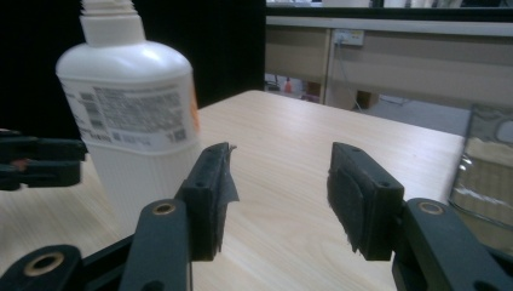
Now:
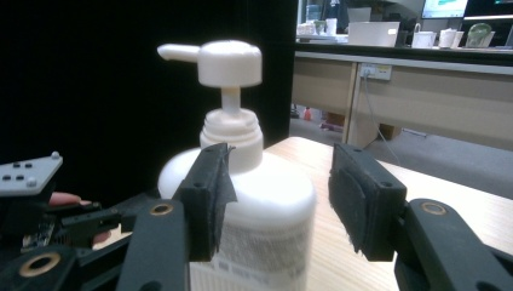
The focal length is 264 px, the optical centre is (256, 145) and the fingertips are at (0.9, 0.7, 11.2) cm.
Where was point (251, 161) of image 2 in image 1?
[127, 36]
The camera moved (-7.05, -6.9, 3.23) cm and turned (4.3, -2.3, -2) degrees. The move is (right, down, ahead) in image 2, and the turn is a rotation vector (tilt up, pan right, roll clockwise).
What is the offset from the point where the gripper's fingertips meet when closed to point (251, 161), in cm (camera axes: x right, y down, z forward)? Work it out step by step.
Match in image 1: (127, 36)
Lens distortion: small
Corrected for the turn = (127, 36) rotated by (-4.3, 2.3, 2) degrees = (147, 56)
Disparity in y = 56 − 161 = -105 px
Pixels from centre = 56 − 145 = -89 px
Depth = (focal length × move down − pixels from centre × move ahead) / disparity = (264 × (-6.9) − (-89) × 3.23) / (-105) = (-1821.6 − (-287.47)) / (-105) = -1534.13 / (-105) = 14.6 cm
Right of the camera = (x − centre x) × depth / focal length = (251 − 256) × 14.6 / 264 = -0.3 cm
Down from the camera = (y − centre y) × depth / focal length = (161 − 145) × 14.6 / 264 = 0.9 cm
Offset = (right, down, depth) − fingertips = (-0.3, 0.9, 14.6) − (0.9, 0.7, 11.2) = (-1.2, 0.2, 3.4) cm
Between the fingers? no
